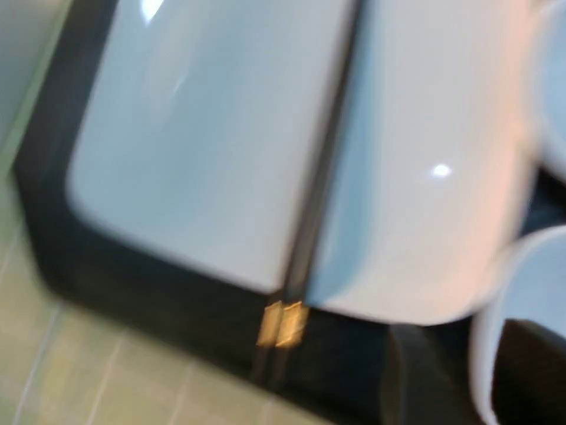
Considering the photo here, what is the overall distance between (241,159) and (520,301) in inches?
6.73

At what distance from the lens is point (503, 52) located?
296 mm

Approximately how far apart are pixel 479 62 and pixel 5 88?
0.998 ft

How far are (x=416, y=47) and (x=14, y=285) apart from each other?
294mm

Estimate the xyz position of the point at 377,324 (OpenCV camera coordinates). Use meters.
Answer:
(0.050, 0.059, 0.283)

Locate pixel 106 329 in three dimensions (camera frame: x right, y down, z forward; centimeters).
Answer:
(-10.9, 7.2, 32.6)

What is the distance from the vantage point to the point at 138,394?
312 millimetres

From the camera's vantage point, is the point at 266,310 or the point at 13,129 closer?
the point at 266,310

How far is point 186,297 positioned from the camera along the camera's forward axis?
0.315 m

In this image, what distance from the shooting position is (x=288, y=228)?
308mm

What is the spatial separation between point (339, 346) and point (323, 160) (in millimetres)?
105

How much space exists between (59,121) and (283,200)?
0.165 metres

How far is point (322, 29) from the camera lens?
330 millimetres

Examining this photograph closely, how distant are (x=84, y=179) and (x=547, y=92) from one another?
0.281 metres

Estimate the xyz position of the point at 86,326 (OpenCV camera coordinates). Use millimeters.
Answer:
(-123, 71, 330)

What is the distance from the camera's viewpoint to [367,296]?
28.5cm

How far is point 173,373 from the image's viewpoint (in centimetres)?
30.9

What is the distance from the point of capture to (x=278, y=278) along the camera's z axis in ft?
0.993

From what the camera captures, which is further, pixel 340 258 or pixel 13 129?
pixel 13 129

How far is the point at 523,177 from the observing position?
28.1 cm
